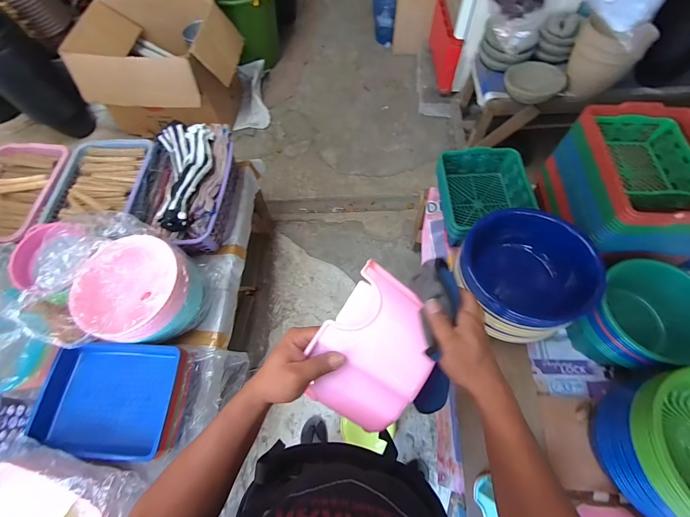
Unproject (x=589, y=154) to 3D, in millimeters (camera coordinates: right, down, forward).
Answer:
(663, -283, 849)

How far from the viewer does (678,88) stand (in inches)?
49.99

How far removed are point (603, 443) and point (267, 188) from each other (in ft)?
5.43

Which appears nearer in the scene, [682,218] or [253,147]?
[682,218]

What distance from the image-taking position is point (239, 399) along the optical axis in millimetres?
354

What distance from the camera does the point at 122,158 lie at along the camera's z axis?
45.90 inches

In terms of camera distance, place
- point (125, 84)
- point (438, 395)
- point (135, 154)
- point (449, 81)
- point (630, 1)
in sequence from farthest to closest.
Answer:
point (449, 81), point (125, 84), point (135, 154), point (438, 395), point (630, 1)

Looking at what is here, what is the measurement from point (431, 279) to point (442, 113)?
1710 millimetres

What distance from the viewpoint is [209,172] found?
1045 mm

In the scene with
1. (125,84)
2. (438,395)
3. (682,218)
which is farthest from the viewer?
(125,84)

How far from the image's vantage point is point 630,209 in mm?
724

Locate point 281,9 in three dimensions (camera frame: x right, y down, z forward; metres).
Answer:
(-0.424, -1.663, 2.080)

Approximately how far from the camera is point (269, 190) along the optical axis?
1.73m

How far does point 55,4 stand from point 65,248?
1806 mm

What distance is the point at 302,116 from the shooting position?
76.34 inches

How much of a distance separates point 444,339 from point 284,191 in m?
1.53

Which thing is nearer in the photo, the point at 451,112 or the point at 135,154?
the point at 135,154

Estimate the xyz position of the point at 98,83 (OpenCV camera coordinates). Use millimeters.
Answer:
(-1151, -815, 1455)

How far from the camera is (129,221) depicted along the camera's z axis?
87.7 centimetres

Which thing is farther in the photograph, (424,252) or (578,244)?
(424,252)

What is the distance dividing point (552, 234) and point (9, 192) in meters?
1.82

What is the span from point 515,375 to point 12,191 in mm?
1831

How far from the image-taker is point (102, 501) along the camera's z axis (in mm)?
640
